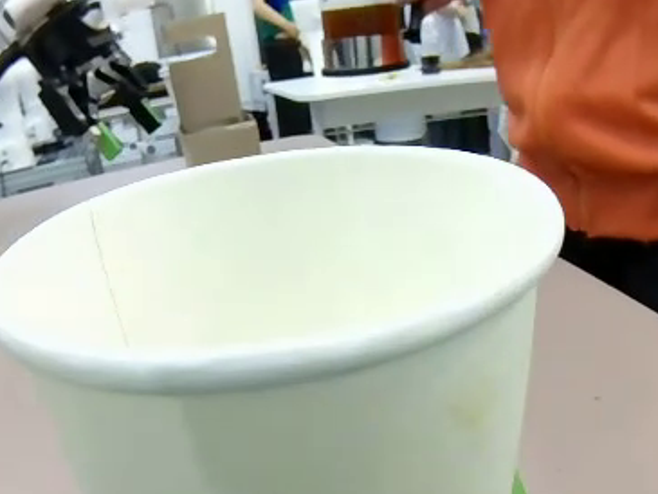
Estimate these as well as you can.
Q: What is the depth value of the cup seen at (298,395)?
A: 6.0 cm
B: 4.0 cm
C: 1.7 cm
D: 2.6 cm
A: A
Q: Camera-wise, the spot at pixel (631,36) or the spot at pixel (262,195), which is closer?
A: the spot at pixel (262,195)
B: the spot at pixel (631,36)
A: A
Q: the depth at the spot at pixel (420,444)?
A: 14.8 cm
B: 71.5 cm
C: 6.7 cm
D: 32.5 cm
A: C
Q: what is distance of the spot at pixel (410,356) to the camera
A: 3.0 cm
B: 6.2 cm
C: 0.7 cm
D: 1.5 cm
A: B
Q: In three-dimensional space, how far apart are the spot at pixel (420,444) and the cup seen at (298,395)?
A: 1.6 cm
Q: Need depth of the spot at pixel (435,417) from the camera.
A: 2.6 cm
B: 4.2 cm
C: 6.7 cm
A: C
